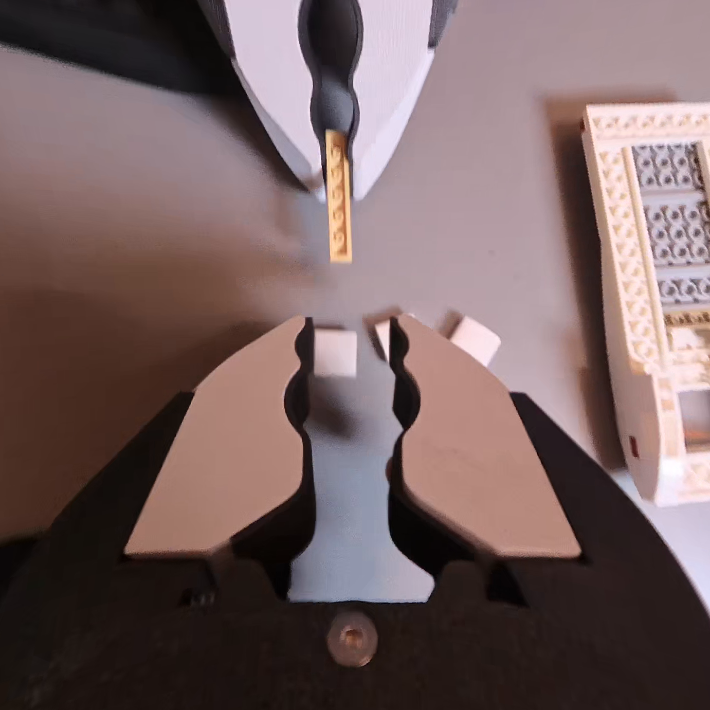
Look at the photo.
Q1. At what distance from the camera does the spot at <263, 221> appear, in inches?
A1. It's roughly 7 in from the lens.

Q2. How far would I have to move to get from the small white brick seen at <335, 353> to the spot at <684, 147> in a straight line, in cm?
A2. It's about 17 cm.

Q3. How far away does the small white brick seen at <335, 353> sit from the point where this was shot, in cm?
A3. It's roughly 16 cm from the lens.

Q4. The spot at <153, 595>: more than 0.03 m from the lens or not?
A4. Yes

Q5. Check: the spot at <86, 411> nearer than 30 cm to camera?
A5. Yes

